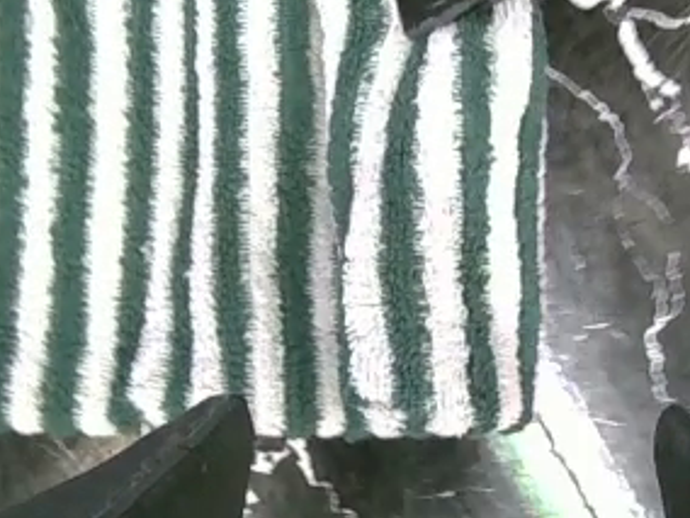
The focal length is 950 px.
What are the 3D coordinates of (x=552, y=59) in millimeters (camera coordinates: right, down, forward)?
(60, -57, 268)

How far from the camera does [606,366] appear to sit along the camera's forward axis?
0.264m

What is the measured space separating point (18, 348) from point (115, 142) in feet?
0.198

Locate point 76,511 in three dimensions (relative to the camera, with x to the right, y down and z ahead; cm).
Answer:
(-2.7, 2.6, 9.9)

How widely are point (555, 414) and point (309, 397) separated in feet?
0.228

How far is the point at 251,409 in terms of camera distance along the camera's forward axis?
261mm

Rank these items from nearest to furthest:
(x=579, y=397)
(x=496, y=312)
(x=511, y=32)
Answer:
(x=511, y=32) → (x=496, y=312) → (x=579, y=397)

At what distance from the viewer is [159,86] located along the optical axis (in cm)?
25.8

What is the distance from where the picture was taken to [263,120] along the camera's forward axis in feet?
0.836

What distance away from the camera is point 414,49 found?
0.218m

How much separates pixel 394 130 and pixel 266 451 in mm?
101

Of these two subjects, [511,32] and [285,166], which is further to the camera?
[285,166]

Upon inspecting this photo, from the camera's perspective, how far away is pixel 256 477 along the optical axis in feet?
0.871

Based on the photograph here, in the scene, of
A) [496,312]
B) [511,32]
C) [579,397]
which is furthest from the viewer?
[579,397]

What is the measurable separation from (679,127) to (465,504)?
12.5 cm

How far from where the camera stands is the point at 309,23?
10.05 inches

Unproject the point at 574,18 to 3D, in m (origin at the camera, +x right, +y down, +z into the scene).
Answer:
(0.066, -0.068, 0.268)

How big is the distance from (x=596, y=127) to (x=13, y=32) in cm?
15.7

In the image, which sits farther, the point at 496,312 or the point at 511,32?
the point at 496,312

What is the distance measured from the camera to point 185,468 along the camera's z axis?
0.118 metres

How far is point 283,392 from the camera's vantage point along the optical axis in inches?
10.22

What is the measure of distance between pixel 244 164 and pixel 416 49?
61 millimetres
